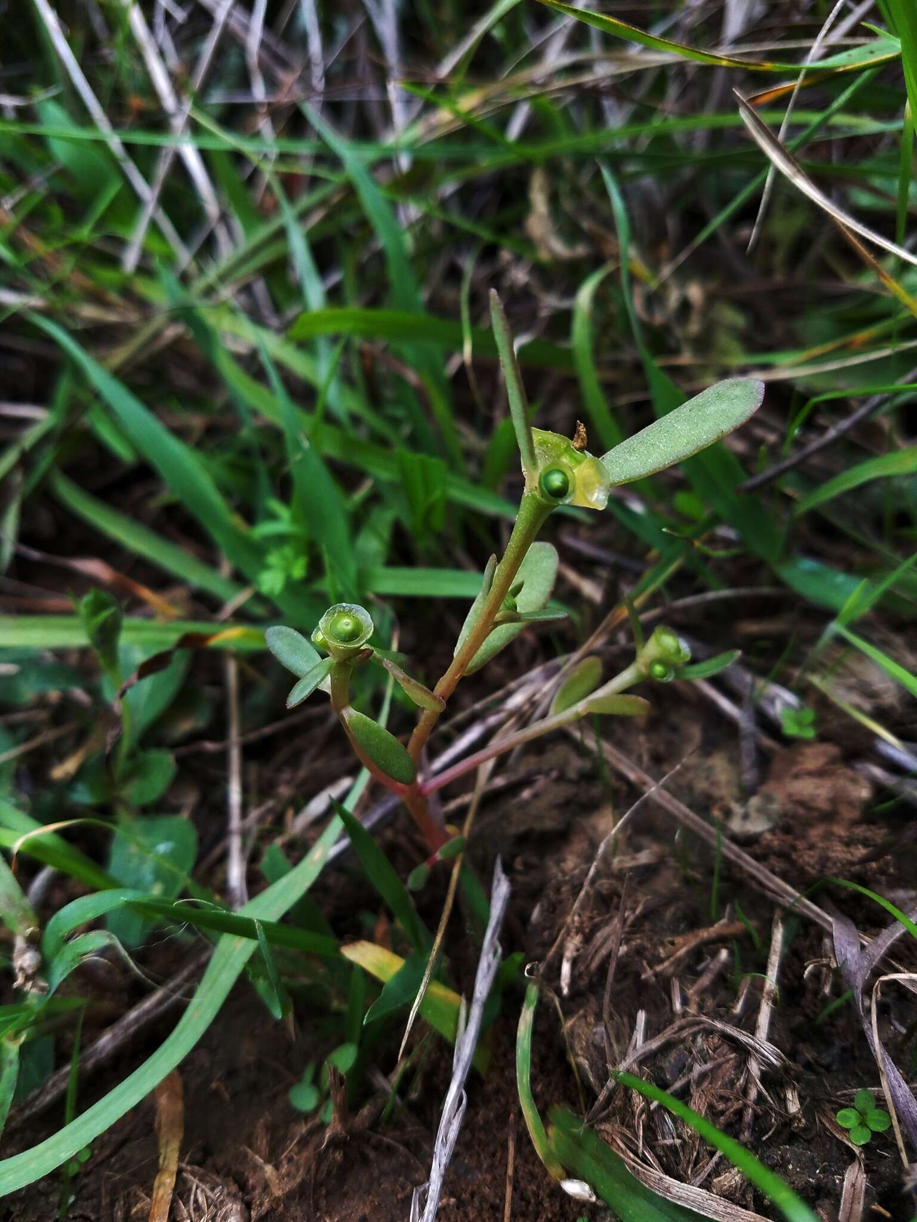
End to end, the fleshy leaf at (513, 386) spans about 1.5 cm.
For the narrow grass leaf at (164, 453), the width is 0.5 cm.
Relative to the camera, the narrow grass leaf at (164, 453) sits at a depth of 14.4 cm.
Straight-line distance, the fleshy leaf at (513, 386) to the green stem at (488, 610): 2.1 cm.
